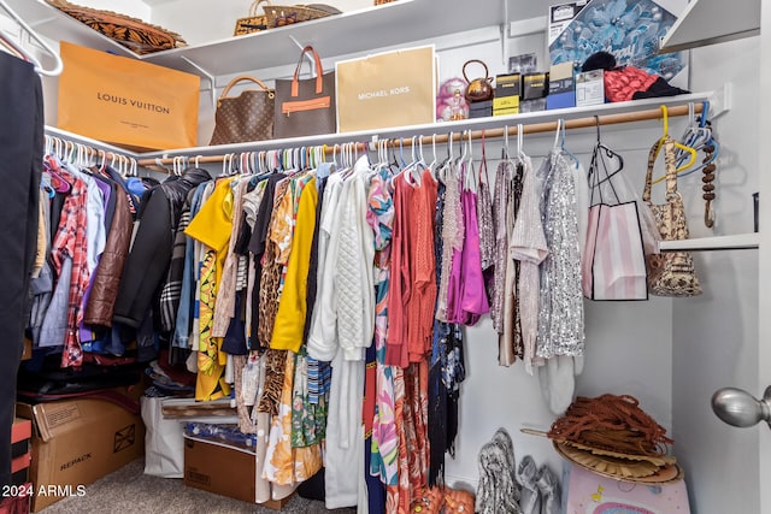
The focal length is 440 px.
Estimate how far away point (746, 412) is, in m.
0.727
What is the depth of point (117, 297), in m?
1.699
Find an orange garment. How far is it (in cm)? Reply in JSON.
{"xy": [412, 271], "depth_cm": 158.9}
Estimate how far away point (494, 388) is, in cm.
205.5
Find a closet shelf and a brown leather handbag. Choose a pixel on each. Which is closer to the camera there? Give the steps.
Closet shelf: at (447, 126), depth ≈ 174.8 cm
Brown leather handbag: at (670, 229), depth ≈ 132.3 cm
Depths: 132.3 < 174.8
Closer to the camera: brown leather handbag
